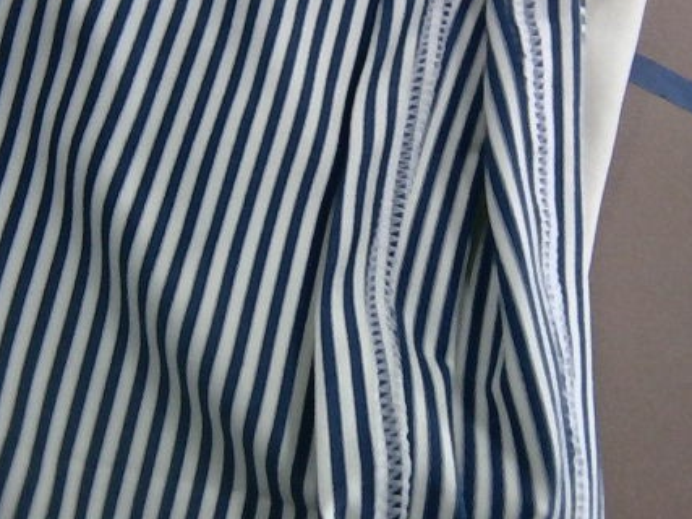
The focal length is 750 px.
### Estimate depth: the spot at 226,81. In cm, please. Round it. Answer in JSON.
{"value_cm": 18}

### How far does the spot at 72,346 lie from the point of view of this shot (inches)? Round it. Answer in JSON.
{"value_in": 7}

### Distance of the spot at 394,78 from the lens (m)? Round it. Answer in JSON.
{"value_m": 0.19}

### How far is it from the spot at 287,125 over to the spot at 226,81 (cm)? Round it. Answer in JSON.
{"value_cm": 2}

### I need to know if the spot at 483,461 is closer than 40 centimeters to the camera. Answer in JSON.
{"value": true}

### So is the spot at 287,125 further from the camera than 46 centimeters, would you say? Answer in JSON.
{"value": false}

